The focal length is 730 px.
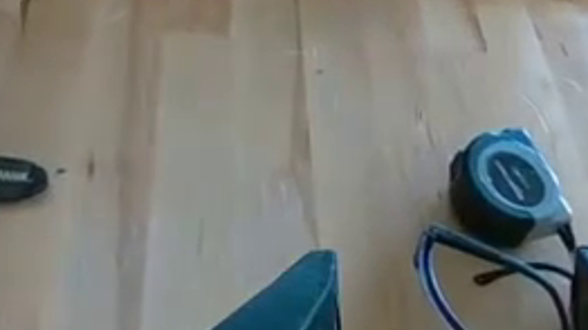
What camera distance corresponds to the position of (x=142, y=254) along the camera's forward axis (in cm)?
37.6

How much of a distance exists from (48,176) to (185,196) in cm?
6.9

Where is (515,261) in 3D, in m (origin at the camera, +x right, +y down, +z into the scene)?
(0.118, 0.051, 0.375)

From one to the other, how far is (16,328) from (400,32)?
0.299m

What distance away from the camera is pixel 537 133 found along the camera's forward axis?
455 mm

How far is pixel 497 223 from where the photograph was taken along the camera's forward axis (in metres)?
0.378

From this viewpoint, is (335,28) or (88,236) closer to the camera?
(88,236)

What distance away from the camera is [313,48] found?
0.480 meters

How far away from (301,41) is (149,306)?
207 millimetres

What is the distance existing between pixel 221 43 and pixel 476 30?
18.2cm

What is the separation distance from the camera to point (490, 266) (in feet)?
1.283

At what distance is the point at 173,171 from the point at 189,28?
11.4 cm

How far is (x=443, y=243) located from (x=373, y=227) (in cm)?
4.1

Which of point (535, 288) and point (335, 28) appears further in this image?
point (335, 28)

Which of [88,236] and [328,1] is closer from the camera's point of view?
[88,236]

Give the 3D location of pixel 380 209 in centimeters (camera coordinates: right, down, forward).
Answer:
(5.0, 2.5, 40.7)

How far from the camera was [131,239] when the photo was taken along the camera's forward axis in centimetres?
38.1

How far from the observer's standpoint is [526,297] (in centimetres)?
38.1

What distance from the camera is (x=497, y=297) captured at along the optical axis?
38.0 centimetres

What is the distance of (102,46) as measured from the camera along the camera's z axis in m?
0.460

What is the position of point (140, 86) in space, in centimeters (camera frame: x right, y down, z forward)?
(-8.8, -4.6, 44.4)
